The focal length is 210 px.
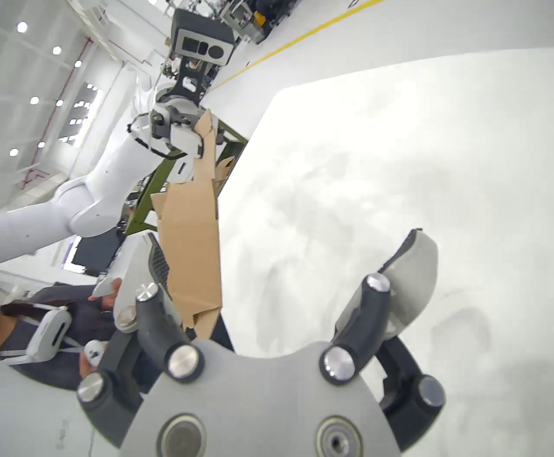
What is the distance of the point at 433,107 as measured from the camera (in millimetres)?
260

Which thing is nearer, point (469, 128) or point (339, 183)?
point (469, 128)

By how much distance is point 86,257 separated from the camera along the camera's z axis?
2.961 metres

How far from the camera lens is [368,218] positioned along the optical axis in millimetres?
285

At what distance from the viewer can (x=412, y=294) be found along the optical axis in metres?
0.069

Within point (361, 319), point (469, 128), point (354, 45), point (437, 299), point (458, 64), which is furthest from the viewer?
point (354, 45)

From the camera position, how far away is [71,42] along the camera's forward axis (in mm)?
4375

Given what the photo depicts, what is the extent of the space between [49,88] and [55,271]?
4537 mm

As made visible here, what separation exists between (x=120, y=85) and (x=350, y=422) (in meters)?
7.031

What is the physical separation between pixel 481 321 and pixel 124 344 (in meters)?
0.261

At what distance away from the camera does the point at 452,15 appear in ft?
2.815

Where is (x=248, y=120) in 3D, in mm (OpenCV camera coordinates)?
(-245, -1143, 2395)

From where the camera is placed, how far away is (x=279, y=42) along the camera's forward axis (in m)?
2.608

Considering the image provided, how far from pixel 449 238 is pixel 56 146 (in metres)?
7.233

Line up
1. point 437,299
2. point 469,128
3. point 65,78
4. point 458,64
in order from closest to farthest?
1. point 437,299
2. point 469,128
3. point 458,64
4. point 65,78

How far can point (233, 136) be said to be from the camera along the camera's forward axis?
1.097 m

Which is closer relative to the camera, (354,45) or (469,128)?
(469,128)

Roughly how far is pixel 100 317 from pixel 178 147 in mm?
829

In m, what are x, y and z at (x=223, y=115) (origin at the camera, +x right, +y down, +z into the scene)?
(-0.720, -1.645, 3.269)

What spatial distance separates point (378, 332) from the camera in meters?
0.064

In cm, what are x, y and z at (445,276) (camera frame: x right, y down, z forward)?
(17.8, 5.8, 19.6)

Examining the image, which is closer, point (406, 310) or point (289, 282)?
point (406, 310)

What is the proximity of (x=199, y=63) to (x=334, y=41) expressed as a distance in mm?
1907
